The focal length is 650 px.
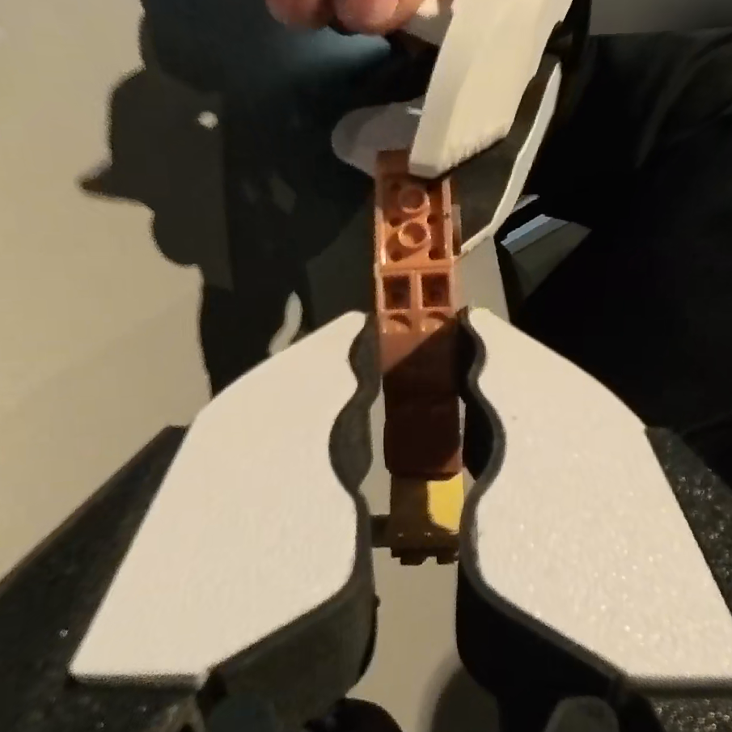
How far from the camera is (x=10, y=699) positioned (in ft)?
0.207

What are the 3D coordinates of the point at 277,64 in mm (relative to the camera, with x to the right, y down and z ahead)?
(-33, -122, 270)

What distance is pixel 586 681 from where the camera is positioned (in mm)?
62

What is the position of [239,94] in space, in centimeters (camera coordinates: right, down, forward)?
(-4.3, -9.6, 23.8)

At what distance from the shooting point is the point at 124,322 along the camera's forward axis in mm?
159

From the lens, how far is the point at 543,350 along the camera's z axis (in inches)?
4.29

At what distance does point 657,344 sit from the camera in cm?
30.2

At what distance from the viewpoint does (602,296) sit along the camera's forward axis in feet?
1.102

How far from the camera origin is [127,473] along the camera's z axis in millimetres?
89

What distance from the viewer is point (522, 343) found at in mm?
112

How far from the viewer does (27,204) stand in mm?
153
